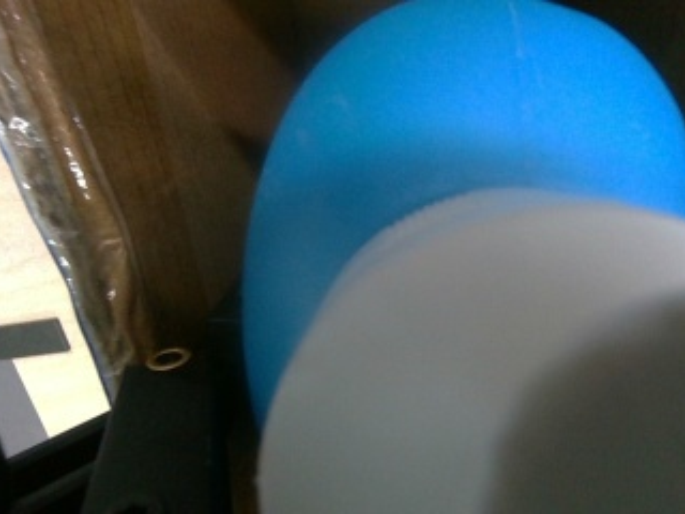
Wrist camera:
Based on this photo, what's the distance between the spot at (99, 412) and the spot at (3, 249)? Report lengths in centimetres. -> ~11.1 centimeters
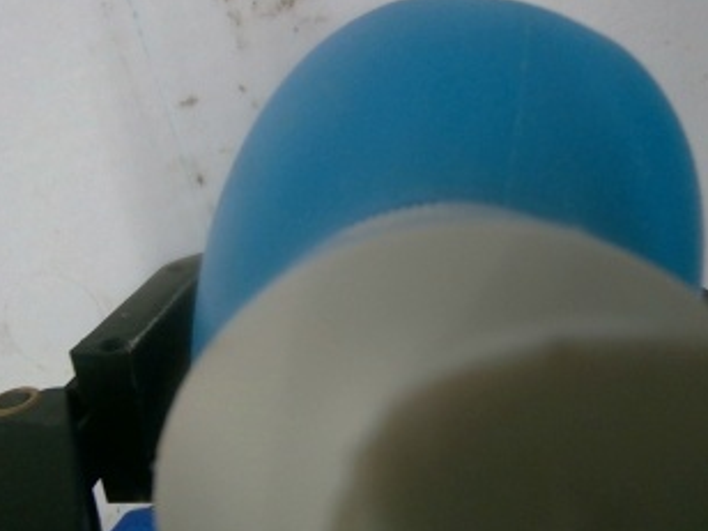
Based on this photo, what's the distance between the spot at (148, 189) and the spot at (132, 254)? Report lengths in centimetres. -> ~3.0 centimeters
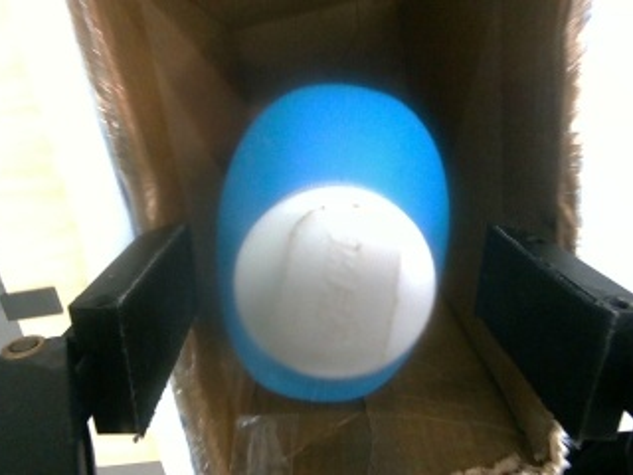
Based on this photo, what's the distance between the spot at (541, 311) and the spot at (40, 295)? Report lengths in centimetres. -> ~33.7 centimeters
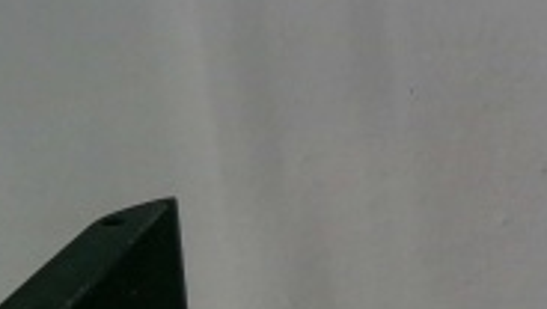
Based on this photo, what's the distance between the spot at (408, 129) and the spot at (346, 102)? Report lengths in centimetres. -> ~2.0 centimeters
